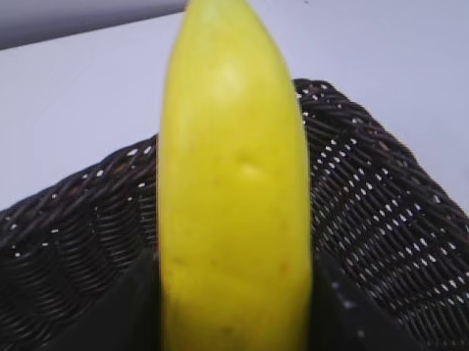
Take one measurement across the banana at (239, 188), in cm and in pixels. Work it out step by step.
Physical size: about 3.0 cm
Opposite edges: (157, 190), (308, 187)
Size in pixels = sqrt((308 - 157)^2 + (190 - 187)^2) = 151 px
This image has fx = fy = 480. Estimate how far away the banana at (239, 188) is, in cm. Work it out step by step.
Depth = focal length * physical size / size in pixels = 480 * 3.0 / 151 = 9.5 cm
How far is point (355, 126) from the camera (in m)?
0.239
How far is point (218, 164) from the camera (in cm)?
8.8
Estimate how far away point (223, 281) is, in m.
0.090
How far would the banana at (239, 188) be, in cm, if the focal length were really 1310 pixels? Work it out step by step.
Depth = focal length * physical size / size in pixels = 1310 * 3.0 / 151 = 26.0 cm
